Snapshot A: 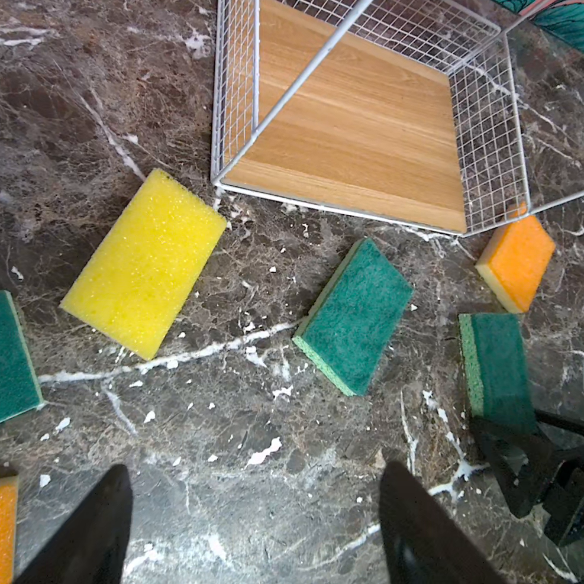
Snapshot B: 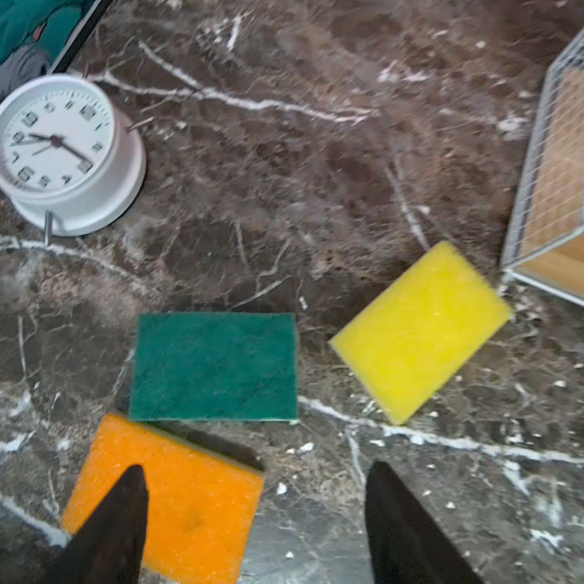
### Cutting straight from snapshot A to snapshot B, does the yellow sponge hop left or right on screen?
right

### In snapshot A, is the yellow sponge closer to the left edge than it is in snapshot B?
yes

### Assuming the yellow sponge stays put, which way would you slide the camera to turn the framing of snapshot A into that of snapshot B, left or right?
left

